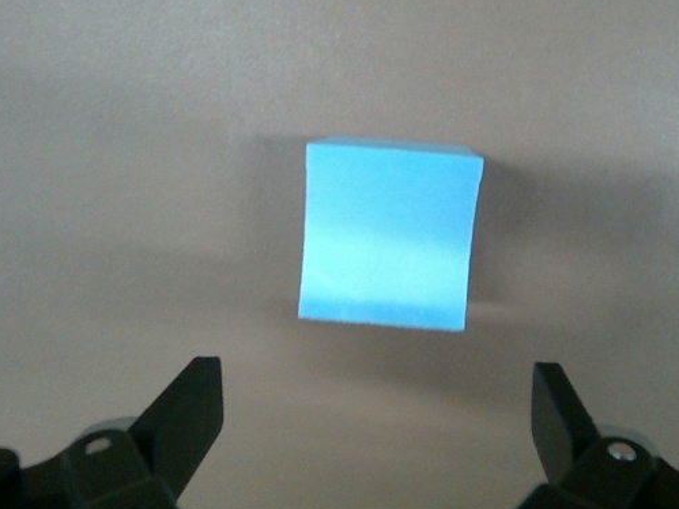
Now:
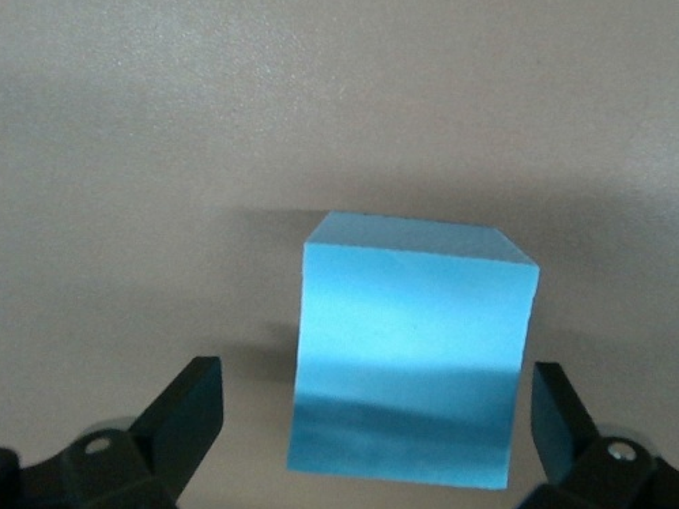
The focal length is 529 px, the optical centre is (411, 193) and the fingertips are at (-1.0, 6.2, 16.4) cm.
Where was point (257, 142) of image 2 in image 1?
[271, 81]
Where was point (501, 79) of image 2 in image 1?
[468, 23]
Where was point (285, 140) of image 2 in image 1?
[293, 79]
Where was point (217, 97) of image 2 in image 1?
[237, 46]
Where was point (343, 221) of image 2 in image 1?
[341, 138]
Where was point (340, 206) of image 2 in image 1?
[340, 131]
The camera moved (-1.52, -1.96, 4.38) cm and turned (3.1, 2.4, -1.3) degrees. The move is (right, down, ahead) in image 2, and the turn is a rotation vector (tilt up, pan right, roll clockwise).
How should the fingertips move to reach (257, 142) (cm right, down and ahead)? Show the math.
Match in image 1: (271, 81)
Lens distortion: small
Without the rotation = (271, 81) rotated by (-3.1, -2.4, 1.3) degrees = (251, 106)
Shift in y = 106 − 142 = -36 px
Pixels from centre = 106 − 193 = -87 px
Depth = (focal length × move down − pixels from centre × move ahead) / shift = (529 × (-1.96) − (-87) × 4.38) / (-36) = (-1036.84 − (-381.06)) / (-36) = -655.78 / (-36) = 18.2 cm
Right of the camera = (x − centre x) × depth / focal length = (257 − 411) × 18.2 / 529 = -5.3 cm
Down from the camera = (y − centre y) × depth / focal length = (142 − 193) × 18.2 / 529 = -1.8 cm
Offset = (right, down, depth) − fingertips = (-5.3, -1.8, 18.2) − (-1.0, 6.2, 16.4) = (-4.3, -8.0, 1.8) cm
Would the fingertips close on that exact spot? no
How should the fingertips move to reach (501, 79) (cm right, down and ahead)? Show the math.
Match in image 1: (468, 23)
Lens distortion: small
Without the rotation = (468, 23) rotated by (-3.1, -2.4, 1.3) degrees = (448, 56)
Shift in x = 448 − 501 = -53 px
Pixels from centre = 448 − 411 = 37 px
Depth = (focal length × move right − pixels from centre × move ahead) / shift = (529 × (-1.52) − 37 × 4.38) / (-53) = (-804.08 − 162.06) / (-53) = -966.14 / (-53) = 18.2 cm
Right of the camera = (x − centre x) × depth / focal length = (501 − 411) × 18.2 / 529 = 3.1 cm
Down from the camera = (y − centre y) × depth / focal length = (79 − 193) × 18.2 / 529 = -3.9 cm
Offset = (right, down, depth) − fingertips = (3.1, -3.9, 18.2) − (-1.0, 6.2, 16.4) = (4.1, -10.1, 1.8) cm
Would the fingertips close on that exact spot? no
